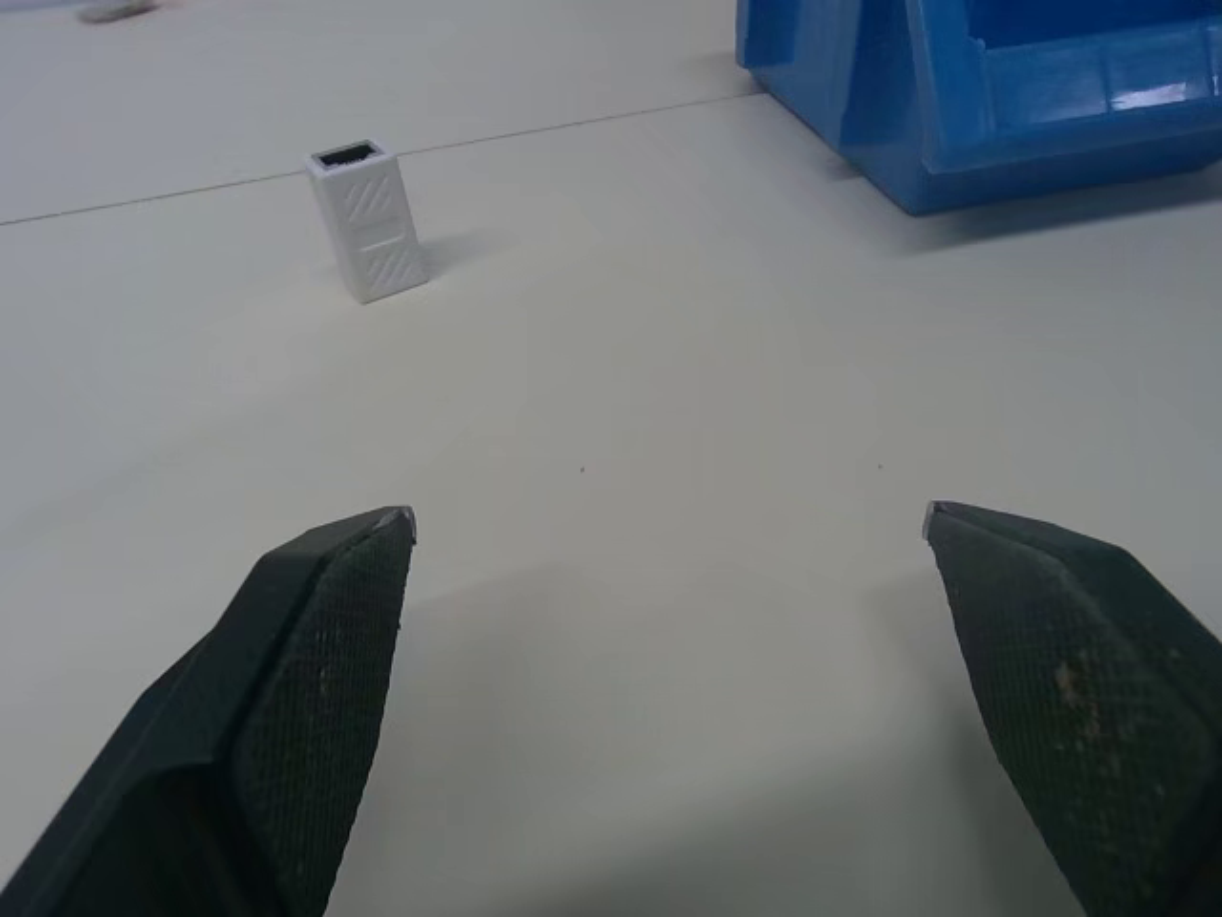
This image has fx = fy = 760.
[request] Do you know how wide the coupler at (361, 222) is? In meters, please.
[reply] approx. 0.022 m
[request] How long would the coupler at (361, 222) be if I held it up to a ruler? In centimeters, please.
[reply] approx. 3.9 cm
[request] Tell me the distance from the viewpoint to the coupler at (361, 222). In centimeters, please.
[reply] approx. 19.2 cm
